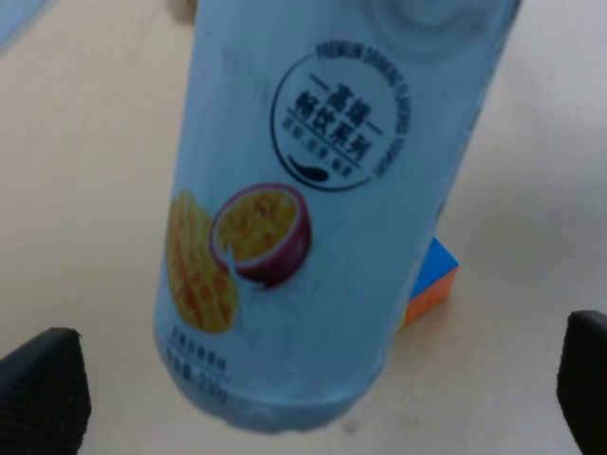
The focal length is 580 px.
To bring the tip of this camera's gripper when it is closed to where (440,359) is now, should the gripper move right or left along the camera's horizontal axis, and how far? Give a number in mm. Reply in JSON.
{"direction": "right", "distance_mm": 78}

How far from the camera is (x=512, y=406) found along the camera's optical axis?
340 mm

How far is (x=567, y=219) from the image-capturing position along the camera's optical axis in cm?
38.3

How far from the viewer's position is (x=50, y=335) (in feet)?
0.370

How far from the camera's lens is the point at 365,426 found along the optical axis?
0.343 m

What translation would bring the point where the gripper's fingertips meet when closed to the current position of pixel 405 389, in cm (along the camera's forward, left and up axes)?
(23.0, -5.6, -6.9)

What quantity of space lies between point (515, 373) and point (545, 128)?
6.96 inches

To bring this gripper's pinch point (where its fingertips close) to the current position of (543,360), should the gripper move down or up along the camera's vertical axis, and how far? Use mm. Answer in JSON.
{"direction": "down", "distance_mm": 51}

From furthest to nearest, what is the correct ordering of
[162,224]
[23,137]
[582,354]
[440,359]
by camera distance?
[23,137], [162,224], [440,359], [582,354]

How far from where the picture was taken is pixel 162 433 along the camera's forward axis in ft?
1.163

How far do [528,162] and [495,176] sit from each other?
0.025 metres

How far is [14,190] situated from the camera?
44.1 centimetres

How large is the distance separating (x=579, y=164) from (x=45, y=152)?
0.392 m

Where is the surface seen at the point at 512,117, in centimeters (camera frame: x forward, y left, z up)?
(41.9, -14.8, 8.0)

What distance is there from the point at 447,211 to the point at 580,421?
0.951 ft

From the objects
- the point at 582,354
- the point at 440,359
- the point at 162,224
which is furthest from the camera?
the point at 162,224

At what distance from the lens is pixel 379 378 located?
354 millimetres

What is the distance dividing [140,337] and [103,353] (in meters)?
0.025

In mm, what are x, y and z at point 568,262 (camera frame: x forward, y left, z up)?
(371, -167, -21)

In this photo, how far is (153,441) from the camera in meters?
0.353

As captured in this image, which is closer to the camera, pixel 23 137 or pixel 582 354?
pixel 582 354

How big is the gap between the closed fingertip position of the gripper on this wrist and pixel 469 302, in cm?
26.7

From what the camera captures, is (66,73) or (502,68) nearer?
(502,68)

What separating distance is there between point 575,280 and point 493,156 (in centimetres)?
10.0

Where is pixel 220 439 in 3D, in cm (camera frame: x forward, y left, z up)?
(34.9, 5.1, -12.6)

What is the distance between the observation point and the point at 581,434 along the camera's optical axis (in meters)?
0.113

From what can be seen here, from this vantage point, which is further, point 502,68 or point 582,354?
point 502,68
